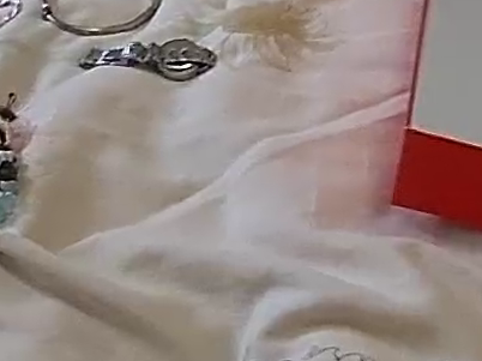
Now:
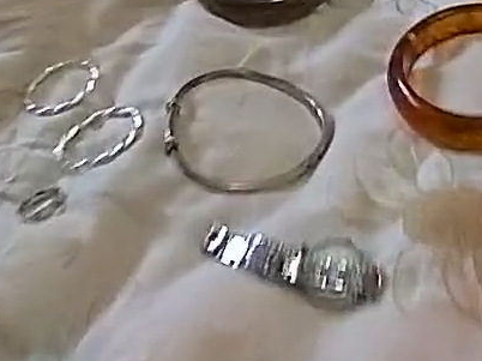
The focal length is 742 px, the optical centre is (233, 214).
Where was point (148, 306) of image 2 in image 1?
[49, 95]
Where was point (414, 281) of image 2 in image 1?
[236, 52]
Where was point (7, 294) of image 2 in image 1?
out of view
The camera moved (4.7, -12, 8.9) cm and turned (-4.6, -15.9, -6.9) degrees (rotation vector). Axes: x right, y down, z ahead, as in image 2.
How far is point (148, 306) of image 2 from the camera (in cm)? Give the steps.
Same point in image 1: (49, 95)
Lens distortion: too large to triangulate
Depth by eye ≈ 25.4 cm
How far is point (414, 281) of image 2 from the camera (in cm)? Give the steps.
Same point in image 1: (236, 52)
Lens distortion: small
Without the rotation = (236, 52) rotated by (4.6, 15.9, 6.9) degrees = (475, -6)
Parallax in y = -6 - 281 = -287 px
Pixels from centre = -6 - 214 = -220 px
Depth = (focal length · move down - pixels from centre · move ahead) / parallax = (742 · (-12) - (-220) · 8.9) / (-287) = (-8904 - (-1958)) / (-287) = -6946 / (-287) = 24.2 cm
